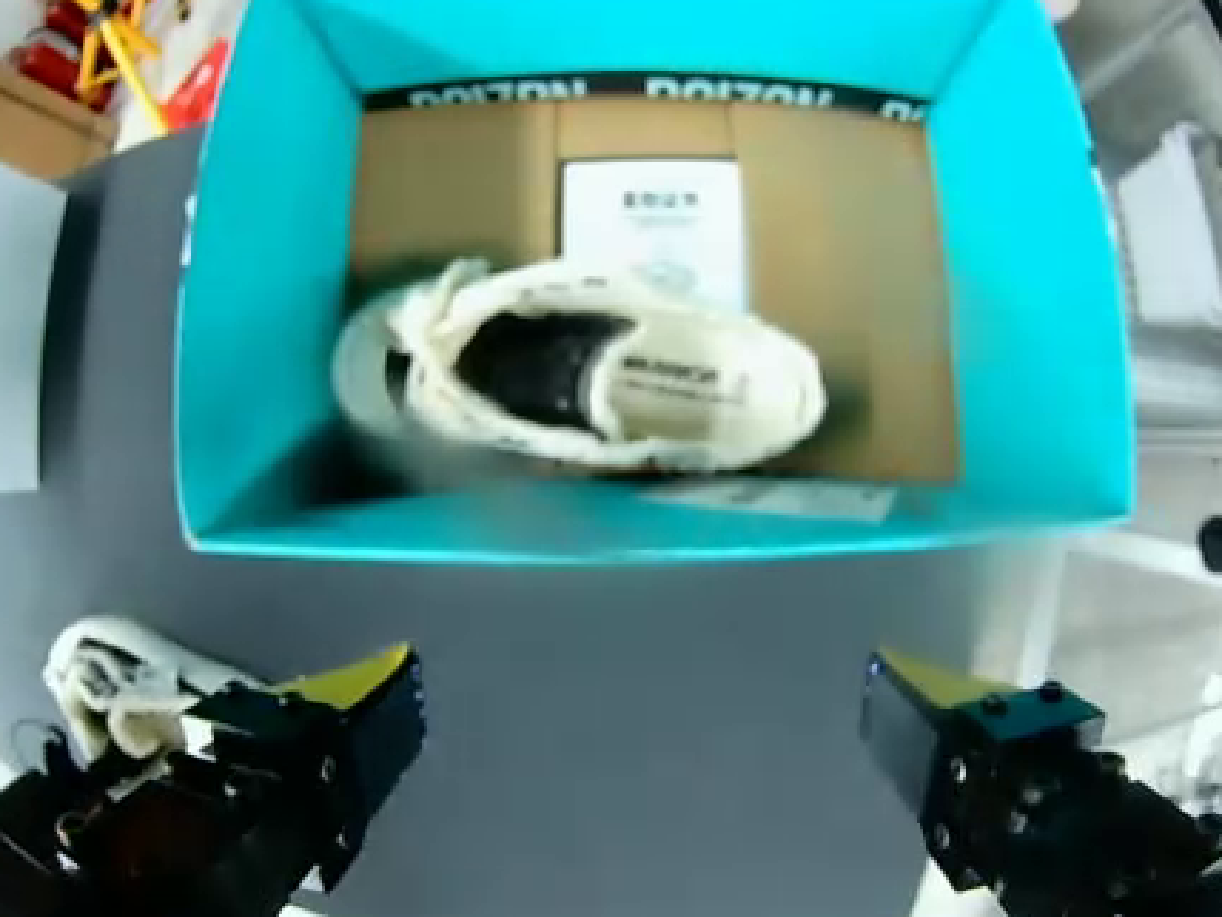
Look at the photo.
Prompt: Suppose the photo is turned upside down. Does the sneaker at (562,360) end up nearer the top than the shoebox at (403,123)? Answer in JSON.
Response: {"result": "yes"}

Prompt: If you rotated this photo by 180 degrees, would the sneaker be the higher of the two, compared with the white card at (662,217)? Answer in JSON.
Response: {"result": "yes"}

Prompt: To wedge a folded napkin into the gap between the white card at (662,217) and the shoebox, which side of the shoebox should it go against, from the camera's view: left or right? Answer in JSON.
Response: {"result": "right"}

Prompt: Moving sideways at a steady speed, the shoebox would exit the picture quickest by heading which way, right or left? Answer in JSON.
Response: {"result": "left"}

